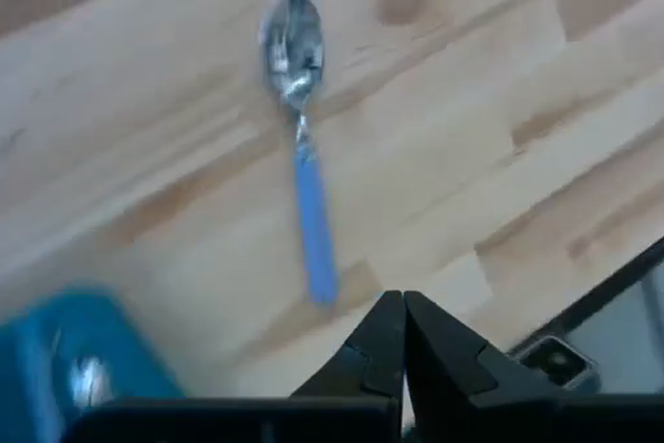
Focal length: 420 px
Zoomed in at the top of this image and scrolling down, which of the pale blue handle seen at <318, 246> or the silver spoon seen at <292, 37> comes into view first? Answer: the silver spoon
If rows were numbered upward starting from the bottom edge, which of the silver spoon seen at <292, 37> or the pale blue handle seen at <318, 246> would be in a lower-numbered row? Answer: the pale blue handle
